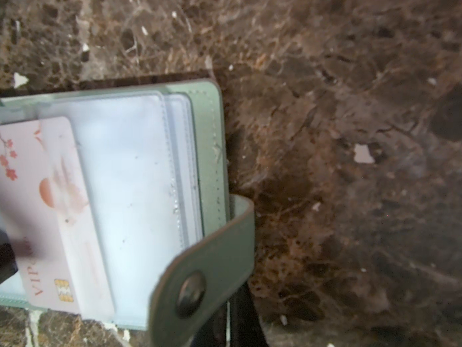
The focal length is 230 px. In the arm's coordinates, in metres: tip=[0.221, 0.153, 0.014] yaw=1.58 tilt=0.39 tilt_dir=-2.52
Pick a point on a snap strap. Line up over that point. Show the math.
Snap strap: pixel (206, 276)
Spot straight below the gripper: (226, 275)
Error right in the image: about 0.002 m
Error up in the image: about 0.022 m
Image right, in the arm's axes = (cos(yaw), sin(yaw)) = (cos(1.58), sin(1.58)) = (-0.009, 1.000)
Image up, in the arm's axes = (-sin(yaw), cos(yaw)) = (-1.000, -0.009)
Move = error right * image right + error up * image up = 0.002 * (-0.009, 1.000) + 0.022 * (-1.000, -0.009) = (-0.022, 0.002) m
Target = tip + move = (0.221, 0.153) + (-0.022, 0.002) = (0.199, 0.155) m
Length of the move = sqrt((-0.022)^2 + 0.002^2) = 0.022 m
Lined up before moving (within 0.02 m)? 0.022 >= 0.02, so no
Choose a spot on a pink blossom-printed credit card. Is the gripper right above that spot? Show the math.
Pink blossom-printed credit card: pixel (40, 196)
Spot straight below the gripper: (226, 275)
Error right in the image: about -0.083 m
Error up in the image: about 0.032 m
Image right, in the arm's axes = (cos(yaw), sin(yaw)) = (cos(1.58), sin(1.58)) = (-0.009, 1.000)
Image up, in the arm's axes = (-sin(yaw), cos(yaw)) = (-1.000, -0.009)
Move = error right * image right + error up * image up = -0.083 * (-0.009, 1.000) + 0.032 * (-1.000, -0.009) = (-0.031, -0.083) m
Target = tip + move = (0.221, 0.153) + (-0.031, -0.083) = (0.190, 0.070) m
Length of the move = sqrt((-0.031)^2 + (-0.083)^2) = 0.089 m
Lined up (within 0.02 m)? 0.089 >= 0.02, so no
